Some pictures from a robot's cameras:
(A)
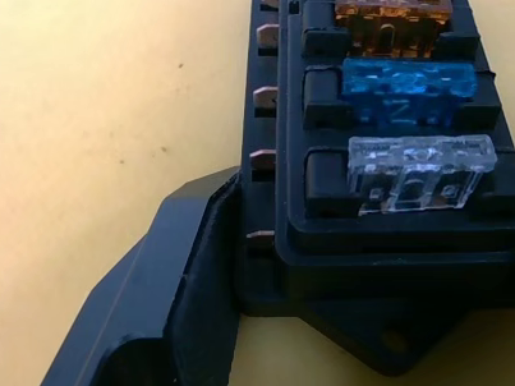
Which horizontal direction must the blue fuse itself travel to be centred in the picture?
left

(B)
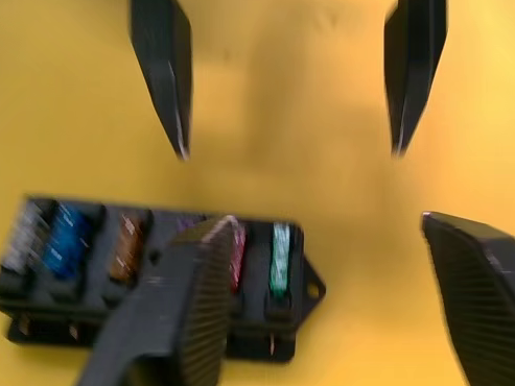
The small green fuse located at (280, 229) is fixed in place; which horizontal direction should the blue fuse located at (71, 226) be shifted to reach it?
right

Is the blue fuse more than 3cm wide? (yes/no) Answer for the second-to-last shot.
no

